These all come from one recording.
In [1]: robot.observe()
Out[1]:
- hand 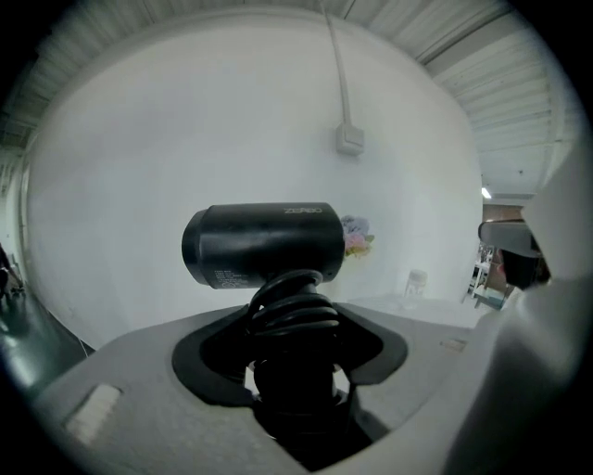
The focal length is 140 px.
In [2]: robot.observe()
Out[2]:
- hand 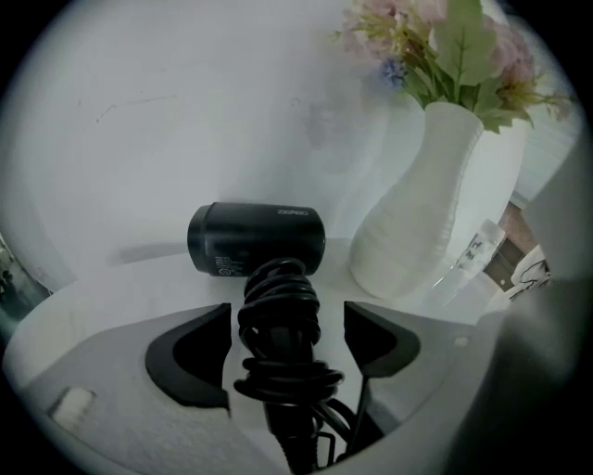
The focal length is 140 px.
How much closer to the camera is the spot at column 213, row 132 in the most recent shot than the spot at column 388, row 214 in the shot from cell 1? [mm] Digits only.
363
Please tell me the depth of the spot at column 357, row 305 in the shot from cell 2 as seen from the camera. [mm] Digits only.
106
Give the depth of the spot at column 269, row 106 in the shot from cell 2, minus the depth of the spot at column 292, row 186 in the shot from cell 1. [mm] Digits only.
-282
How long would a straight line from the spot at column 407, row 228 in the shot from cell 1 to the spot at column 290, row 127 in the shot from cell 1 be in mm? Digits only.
624
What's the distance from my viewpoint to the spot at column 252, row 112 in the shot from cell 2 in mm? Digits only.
127
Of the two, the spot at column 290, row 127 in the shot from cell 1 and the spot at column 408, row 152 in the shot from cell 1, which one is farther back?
spot at column 408, row 152 in the shot from cell 1
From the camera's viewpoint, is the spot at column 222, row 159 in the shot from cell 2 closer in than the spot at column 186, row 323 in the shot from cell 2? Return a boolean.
false
